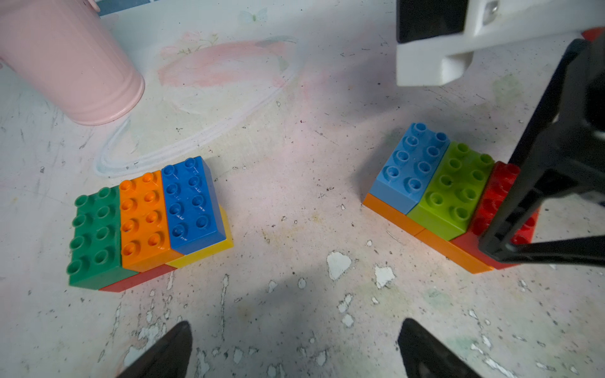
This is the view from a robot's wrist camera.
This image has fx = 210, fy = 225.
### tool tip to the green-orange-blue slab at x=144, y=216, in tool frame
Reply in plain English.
Roughly 10.7 cm to the left, 1.2 cm up and 6.7 cm forward.

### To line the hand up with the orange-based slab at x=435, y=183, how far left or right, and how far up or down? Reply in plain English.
9.5 cm to the right and 3.4 cm up to line up with the orange-based slab at x=435, y=183.

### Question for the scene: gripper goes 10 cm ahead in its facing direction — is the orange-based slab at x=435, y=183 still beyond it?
nope

